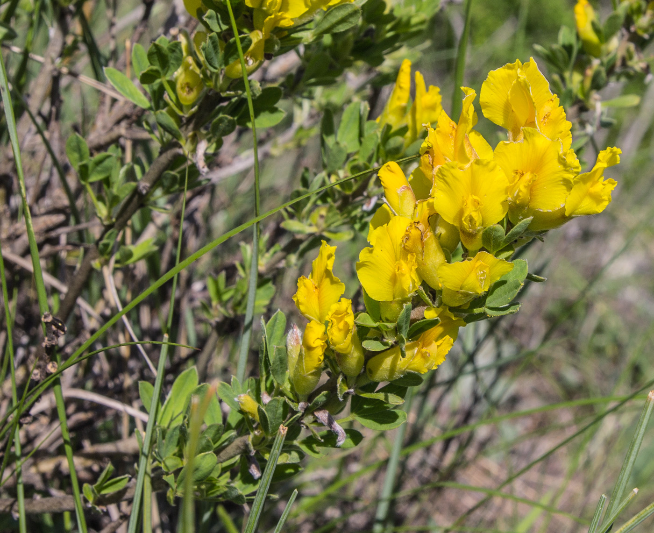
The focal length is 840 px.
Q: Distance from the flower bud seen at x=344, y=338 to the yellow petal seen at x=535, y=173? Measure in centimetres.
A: 5.7 cm
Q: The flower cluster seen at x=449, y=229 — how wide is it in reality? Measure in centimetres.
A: 4.2 cm
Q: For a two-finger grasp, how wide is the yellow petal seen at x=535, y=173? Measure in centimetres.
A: 1.9 cm
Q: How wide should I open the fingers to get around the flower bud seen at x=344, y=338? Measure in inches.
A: 0.3 in
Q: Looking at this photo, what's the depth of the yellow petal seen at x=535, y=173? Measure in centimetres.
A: 19.2 cm
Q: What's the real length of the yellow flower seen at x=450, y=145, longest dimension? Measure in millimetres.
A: 27 mm
